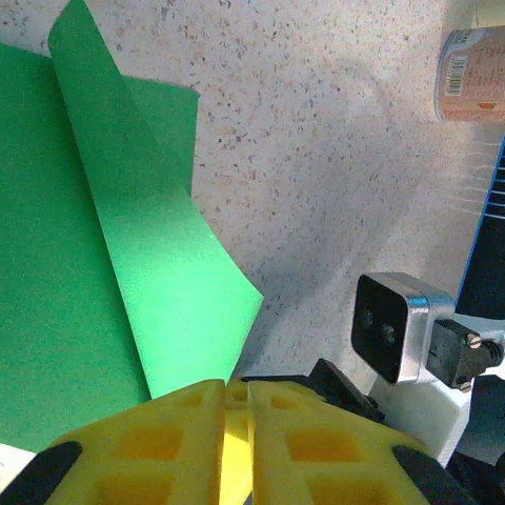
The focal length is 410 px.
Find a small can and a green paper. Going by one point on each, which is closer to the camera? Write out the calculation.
Small can: at (490, 73), depth ~ 31.1 cm
Green paper: at (52, 362), depth ~ 13.7 cm
Compare the depths: 13.7 < 31.1
Closer to the camera: green paper
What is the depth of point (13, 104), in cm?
11.1
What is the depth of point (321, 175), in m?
0.24
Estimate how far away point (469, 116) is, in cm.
34.1
